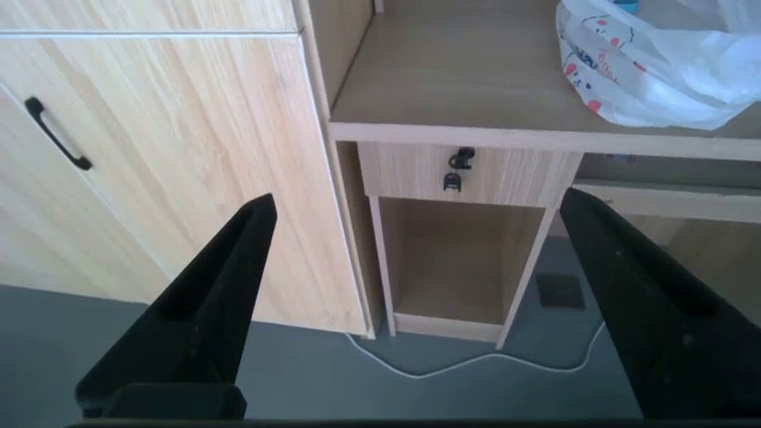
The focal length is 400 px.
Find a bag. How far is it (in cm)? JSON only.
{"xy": [661, 65], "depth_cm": 38.4}
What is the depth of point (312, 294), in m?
0.82
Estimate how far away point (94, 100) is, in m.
0.52
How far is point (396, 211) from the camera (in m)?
0.81
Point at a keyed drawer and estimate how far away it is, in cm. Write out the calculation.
Position in the image: (519, 177)
Endpoints: (361, 167), (571, 180)
Size in pixels = √((571 - 361)² + (180 - 167)²) = 210 px
Actual size ≈ 28.1 cm
Depth = focal length · actual size / size in pixels = 400 · 28.1 / 210 = 53.5 cm
